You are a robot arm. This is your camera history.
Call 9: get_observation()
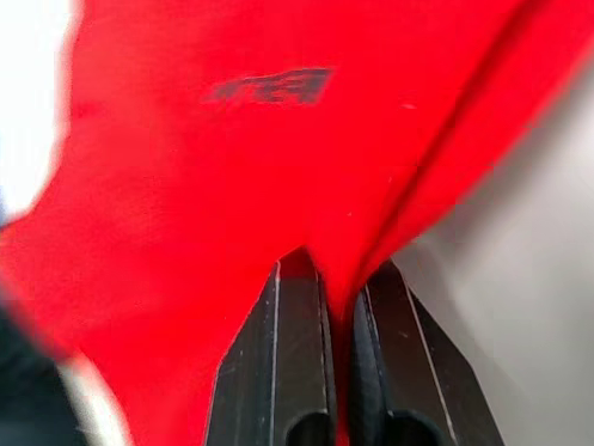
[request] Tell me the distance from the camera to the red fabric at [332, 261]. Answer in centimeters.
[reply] approximately 7.1 cm
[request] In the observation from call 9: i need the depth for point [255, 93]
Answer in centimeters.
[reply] approximately 11.4 cm
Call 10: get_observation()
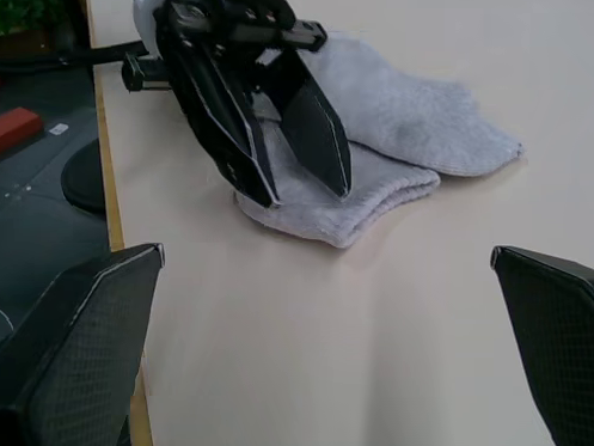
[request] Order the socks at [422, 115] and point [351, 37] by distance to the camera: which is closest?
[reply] the socks at [422, 115]
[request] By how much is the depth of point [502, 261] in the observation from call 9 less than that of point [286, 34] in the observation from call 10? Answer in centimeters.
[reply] 11.6 cm
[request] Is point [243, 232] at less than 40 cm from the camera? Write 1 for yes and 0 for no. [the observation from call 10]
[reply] 1
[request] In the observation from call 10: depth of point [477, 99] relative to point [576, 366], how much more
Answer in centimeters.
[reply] approximately 19.1 cm
